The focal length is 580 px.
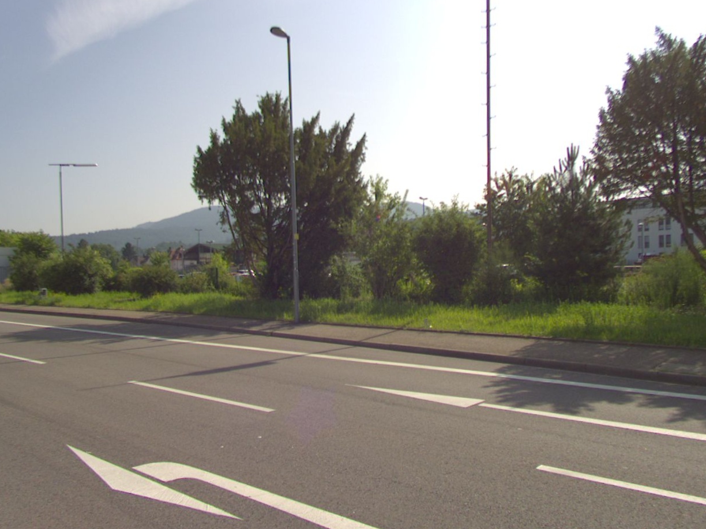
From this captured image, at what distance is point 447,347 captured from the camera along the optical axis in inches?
429

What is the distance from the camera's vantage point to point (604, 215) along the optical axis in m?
13.6

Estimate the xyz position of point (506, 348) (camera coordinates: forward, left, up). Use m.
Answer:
(10.61, -2.79, -1.50)

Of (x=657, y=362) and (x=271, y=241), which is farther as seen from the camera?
(x=271, y=241)

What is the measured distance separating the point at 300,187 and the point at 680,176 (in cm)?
1053

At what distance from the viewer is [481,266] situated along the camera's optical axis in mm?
16378

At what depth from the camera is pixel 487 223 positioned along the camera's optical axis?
1726 cm

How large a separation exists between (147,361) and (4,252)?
5216 centimetres

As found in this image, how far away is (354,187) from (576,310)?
33.8ft

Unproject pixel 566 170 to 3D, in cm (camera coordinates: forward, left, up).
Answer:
(1677, -611, 260)

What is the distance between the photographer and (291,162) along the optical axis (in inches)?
745

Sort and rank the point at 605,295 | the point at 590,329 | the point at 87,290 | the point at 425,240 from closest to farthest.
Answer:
1. the point at 590,329
2. the point at 605,295
3. the point at 425,240
4. the point at 87,290

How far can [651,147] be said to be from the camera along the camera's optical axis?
1284 cm

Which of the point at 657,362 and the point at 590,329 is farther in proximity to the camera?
the point at 590,329

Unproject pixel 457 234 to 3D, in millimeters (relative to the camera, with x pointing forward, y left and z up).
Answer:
(16951, -3024, 846)

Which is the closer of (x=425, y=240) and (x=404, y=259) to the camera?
(x=425, y=240)

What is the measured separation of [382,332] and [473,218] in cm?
578

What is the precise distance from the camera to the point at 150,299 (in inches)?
1057

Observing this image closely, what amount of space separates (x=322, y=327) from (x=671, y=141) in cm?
939

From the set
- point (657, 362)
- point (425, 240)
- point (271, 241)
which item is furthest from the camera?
point (271, 241)

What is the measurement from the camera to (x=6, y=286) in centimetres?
4556

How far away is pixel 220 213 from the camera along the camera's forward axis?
2263cm

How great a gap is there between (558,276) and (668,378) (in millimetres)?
8841
